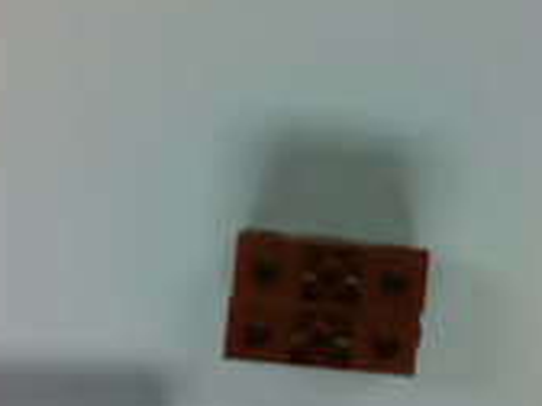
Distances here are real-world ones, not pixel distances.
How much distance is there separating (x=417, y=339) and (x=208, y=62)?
0.11 m

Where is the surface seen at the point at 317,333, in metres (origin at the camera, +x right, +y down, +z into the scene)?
(0.014, 0.039, 0.292)

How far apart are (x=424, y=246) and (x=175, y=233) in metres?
0.08

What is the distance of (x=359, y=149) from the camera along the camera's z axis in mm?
324

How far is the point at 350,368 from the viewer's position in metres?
0.29

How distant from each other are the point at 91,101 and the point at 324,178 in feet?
0.26

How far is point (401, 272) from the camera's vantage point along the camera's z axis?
0.946ft

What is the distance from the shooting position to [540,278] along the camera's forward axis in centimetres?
32.1

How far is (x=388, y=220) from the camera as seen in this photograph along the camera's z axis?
0.32 meters

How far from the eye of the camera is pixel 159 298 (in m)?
0.33

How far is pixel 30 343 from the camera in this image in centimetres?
32.9

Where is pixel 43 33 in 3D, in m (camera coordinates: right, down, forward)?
(-0.073, -0.055, 0.328)

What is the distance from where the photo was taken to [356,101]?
324 millimetres

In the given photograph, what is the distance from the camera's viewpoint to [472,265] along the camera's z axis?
12.68 inches

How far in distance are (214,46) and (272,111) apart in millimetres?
28

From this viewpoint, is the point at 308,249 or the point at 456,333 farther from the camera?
the point at 456,333

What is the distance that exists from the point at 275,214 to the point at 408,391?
2.88 inches

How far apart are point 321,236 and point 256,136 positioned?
39 mm

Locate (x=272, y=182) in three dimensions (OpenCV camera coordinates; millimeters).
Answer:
(1, -7, 325)

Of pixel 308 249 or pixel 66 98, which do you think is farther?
pixel 66 98

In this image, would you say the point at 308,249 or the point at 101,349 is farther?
the point at 101,349
